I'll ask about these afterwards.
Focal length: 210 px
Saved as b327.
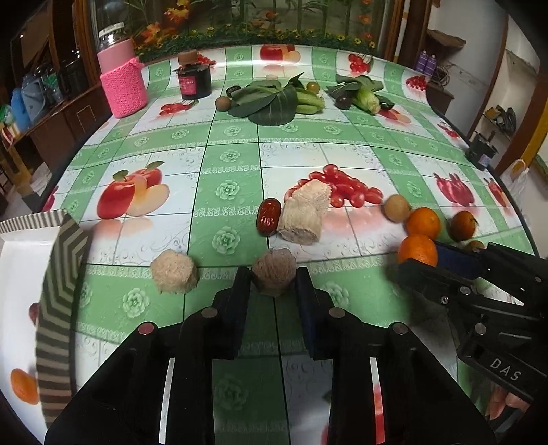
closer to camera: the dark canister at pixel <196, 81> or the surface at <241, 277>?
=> That would be the surface at <241, 277>.
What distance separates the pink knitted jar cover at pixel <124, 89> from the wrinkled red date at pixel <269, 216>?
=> About 35.2cm.
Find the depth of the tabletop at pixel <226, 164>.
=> It's roughly 19.7cm from the lens.
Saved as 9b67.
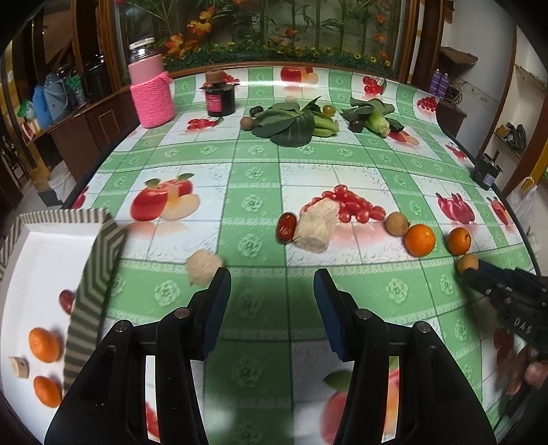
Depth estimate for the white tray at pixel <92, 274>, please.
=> The white tray at pixel <92, 274> sits about 11.9cm away.
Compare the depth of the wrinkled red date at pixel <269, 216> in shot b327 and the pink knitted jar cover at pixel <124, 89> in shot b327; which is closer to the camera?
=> Looks like the wrinkled red date.
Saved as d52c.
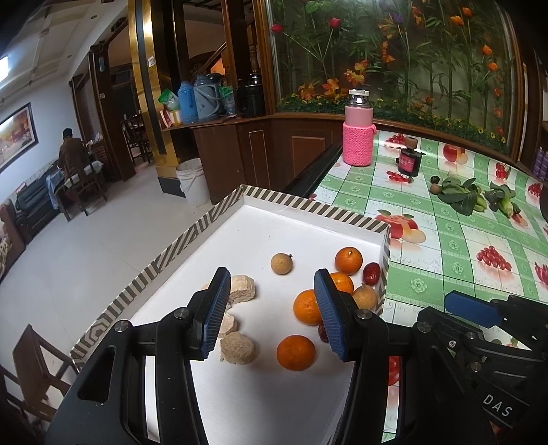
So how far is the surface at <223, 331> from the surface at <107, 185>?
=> It comes to 396.9cm.
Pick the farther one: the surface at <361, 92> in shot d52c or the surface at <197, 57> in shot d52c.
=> The surface at <197, 57> in shot d52c, I'd say.
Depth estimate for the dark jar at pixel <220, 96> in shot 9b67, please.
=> Depth: 32.4cm.
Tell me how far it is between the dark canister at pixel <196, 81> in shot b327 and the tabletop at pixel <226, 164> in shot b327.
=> roughly 21.3cm
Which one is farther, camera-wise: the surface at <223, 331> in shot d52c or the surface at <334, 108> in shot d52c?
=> The surface at <334, 108> in shot d52c is deeper.
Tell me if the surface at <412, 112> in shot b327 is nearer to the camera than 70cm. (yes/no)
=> yes
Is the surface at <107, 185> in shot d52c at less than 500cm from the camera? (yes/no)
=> yes
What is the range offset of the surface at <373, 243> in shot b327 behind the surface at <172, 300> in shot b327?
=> That's about 3.1cm.
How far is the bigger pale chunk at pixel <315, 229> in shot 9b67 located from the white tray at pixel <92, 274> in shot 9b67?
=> About 18.3cm.
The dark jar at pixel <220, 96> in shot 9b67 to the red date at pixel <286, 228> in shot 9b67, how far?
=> Around 29.6cm.
